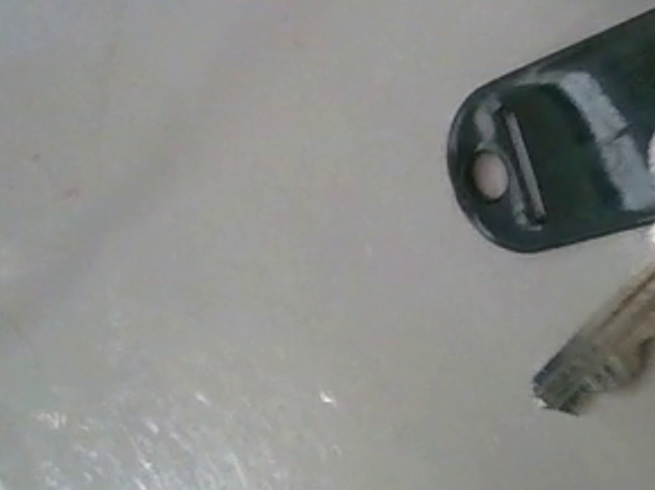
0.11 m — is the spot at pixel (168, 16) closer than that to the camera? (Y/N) N
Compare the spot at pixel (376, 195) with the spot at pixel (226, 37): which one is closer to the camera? spot at pixel (376, 195)
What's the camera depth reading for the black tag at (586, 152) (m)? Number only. 0.099
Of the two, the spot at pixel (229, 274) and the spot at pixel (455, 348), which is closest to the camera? spot at pixel (455, 348)
